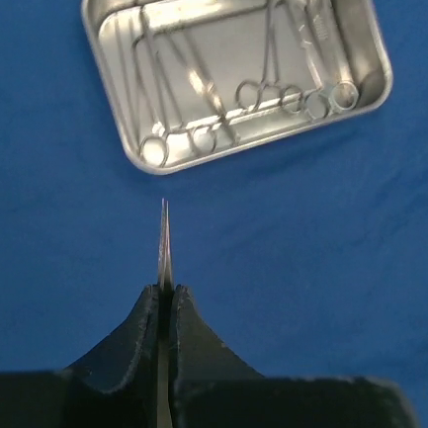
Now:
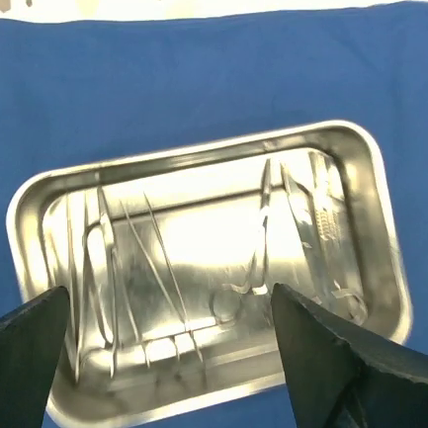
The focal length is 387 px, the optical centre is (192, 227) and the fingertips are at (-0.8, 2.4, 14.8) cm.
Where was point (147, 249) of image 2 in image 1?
[183, 57]
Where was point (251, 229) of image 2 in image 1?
[261, 38]
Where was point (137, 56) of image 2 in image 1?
out of view
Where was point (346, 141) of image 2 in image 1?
out of view
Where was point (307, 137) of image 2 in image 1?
out of view
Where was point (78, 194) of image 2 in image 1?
[124, 14]
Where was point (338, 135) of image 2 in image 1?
out of view
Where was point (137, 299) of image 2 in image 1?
[180, 96]
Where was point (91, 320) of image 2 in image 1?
[145, 115]
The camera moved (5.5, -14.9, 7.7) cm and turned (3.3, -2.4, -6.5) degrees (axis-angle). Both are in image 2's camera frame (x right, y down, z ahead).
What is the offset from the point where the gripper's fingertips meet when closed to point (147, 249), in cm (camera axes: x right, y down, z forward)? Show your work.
Same point in image 1: (183, 57)
Lens distortion: small
With the camera's turn undone = (183, 57) rotated by (-3.3, 2.4, 6.5) degrees = (217, 84)
Parallax in y = 84 - 249 = -165 px
Pixels from centre = 84 - 227 = -143 px
Depth = (focal length * move down - pixels from centre * move ahead) / parallax = (387 * (-14.9) - (-143) * 7.7) / (-165) = (-5766.3 - (-1101.1)) / (-165) = -4665.2 / (-165) = 28.3 cm
Right of the camera = (x - centre x) * depth / focal length = (147 - 192) * 28.3 / 387 = -3.3 cm
Down from the camera = (y - centre y) * depth / focal length = (249 - 227) * 28.3 / 387 = 1.6 cm
From the fingertips = (right, down, depth) - fingertips = (-3.3, 1.6, 28.3) - (-0.8, 2.4, 14.8) = (-2.5, -0.8, 13.5) cm
Between the fingers? no
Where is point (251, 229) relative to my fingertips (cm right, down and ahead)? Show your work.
Same point in image 1: (261, 38)
Lens distortion: small
With the camera's turn undone = (261, 38) rotated by (-3.3, 2.4, 6.5) degrees = (295, 73)
Parallax in y = 73 - 229 = -156 px
Pixels from centre = 73 - 227 = -154 px
Depth = (focal length * move down - pixels from centre * move ahead) / parallax = (387 * (-14.9) - (-154) * 7.7) / (-156) = (-5766.3 - (-1185.8)) / (-156) = -4580.5 / (-156) = 29.4 cm
Right of the camera = (x - centre x) * depth / focal length = (251 - 192) * 29.4 / 387 = 4.5 cm
Down from the camera = (y - centre y) * depth / focal length = (229 - 227) * 29.4 / 387 = 0.2 cm
From the fingertips = (right, down, depth) - fingertips = (4.5, 0.2, 29.4) - (-0.8, 2.4, 14.8) = (5.3, -2.2, 14.6) cm
Between the fingers? no
